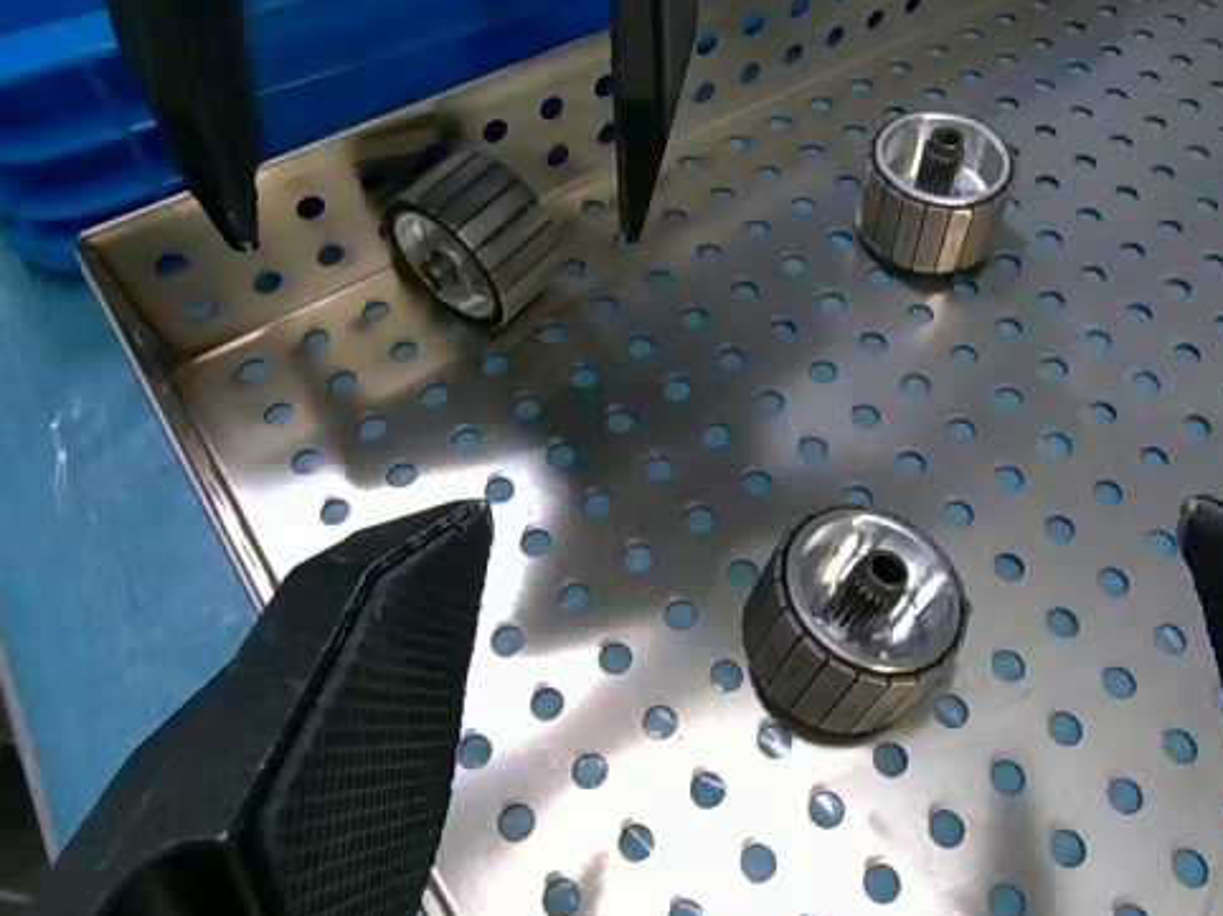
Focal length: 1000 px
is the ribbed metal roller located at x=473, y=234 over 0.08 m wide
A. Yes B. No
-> B
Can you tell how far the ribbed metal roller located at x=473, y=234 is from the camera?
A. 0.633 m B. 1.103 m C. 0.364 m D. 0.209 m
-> D
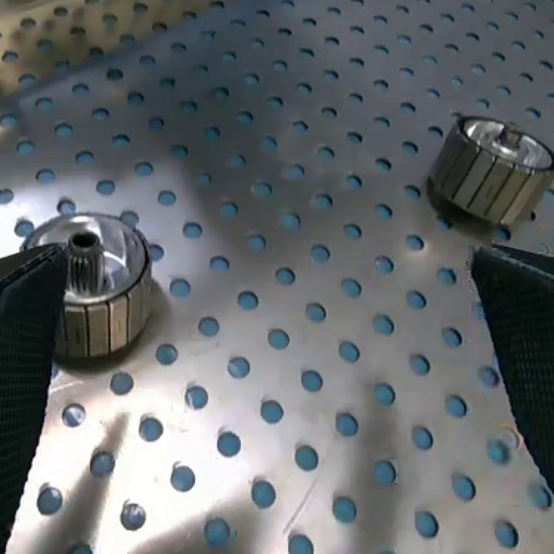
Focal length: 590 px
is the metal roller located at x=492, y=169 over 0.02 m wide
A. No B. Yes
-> B
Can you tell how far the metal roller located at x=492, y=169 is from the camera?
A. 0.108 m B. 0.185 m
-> B
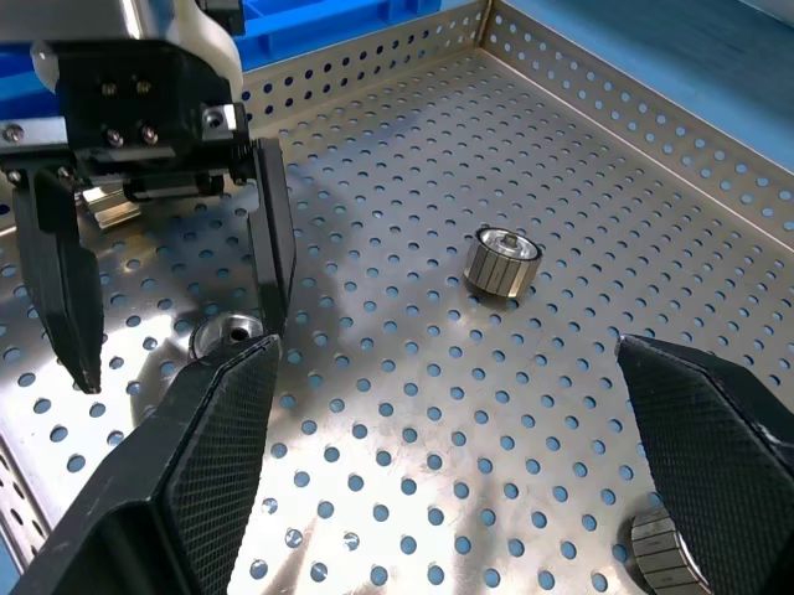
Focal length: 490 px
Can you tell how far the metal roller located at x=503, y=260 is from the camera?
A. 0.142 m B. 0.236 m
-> B
